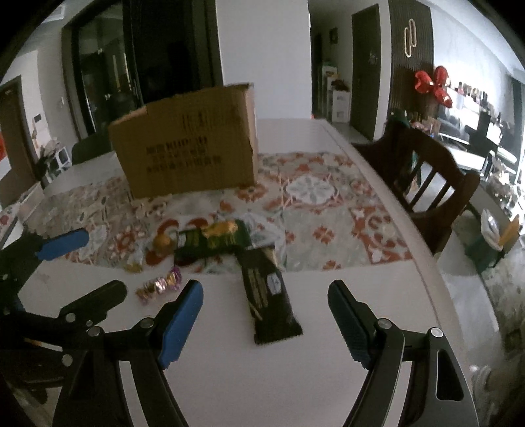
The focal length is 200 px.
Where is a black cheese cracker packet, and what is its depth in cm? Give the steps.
Pixel: (268, 301)
Edge pixels: (247, 298), (286, 290)
Size in pixels = sqrt((286 - 247)**2 + (298 - 290)**2) = 40 px
Real size ~ 3.4 cm
Distance from the camera = focal length * real size / size in pixels = 200 * 3.4 / 40 = 17.0 cm
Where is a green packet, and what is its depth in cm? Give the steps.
Pixel: (225, 236)
Edge pixels: (174, 250), (248, 232)
Size in pixels = sqrt((248 - 174)**2 + (250 - 232)**2) = 76 px
Real size ~ 8.8 cm
Distance from the camera = focal length * real size / size in pixels = 200 * 8.8 / 76 = 23.2 cm
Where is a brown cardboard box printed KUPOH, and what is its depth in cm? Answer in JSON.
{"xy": [194, 141], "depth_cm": 25.3}
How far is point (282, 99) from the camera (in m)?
1.195
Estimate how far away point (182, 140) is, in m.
0.250
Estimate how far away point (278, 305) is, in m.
0.161
